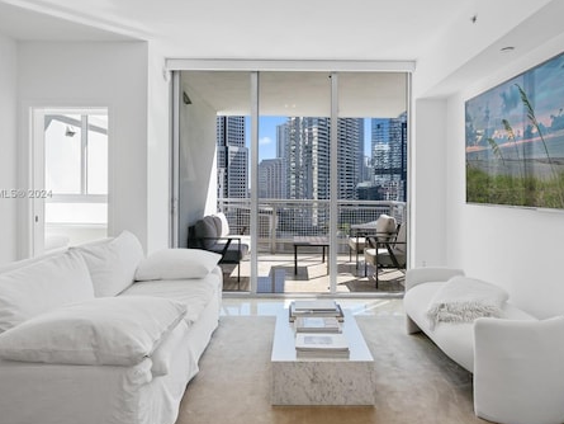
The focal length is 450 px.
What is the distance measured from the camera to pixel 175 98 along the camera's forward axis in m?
5.16

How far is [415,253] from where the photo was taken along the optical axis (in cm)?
509

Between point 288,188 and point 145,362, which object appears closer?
point 145,362

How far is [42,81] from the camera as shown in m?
4.45

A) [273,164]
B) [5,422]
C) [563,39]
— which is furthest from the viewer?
[273,164]

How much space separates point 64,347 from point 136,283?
1.81 meters

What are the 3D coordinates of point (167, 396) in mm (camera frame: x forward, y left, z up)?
(2223, 546, -884)

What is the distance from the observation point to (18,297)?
2.07 m

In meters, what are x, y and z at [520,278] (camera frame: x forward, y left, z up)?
(3.37, -1.80, -0.50)

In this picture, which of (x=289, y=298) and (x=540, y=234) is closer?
(x=540, y=234)

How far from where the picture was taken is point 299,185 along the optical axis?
527cm

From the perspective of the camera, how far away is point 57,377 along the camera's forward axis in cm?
181

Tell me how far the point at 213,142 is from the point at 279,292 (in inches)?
75.1

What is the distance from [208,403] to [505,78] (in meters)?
3.23

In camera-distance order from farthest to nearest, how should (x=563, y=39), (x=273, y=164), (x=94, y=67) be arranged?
1. (x=273, y=164)
2. (x=94, y=67)
3. (x=563, y=39)

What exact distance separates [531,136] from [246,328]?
2.71 meters

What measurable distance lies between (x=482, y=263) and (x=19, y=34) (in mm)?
4784

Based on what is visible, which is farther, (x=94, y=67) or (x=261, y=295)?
(x=261, y=295)

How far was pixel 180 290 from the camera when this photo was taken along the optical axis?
3.34 metres

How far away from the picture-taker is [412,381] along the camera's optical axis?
2863 millimetres

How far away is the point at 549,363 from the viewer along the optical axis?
227cm

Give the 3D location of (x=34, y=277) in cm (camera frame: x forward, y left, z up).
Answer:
(226, 121, -32)

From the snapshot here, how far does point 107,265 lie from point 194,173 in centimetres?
236
